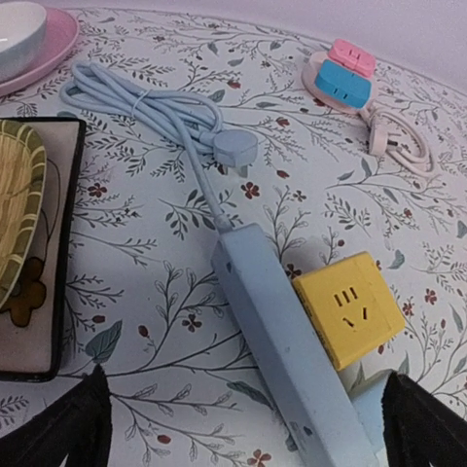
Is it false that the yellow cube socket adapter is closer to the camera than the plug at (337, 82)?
no
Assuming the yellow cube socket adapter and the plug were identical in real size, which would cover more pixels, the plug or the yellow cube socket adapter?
the yellow cube socket adapter
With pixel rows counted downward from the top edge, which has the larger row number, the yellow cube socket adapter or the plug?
the yellow cube socket adapter
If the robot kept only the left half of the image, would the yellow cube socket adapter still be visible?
no
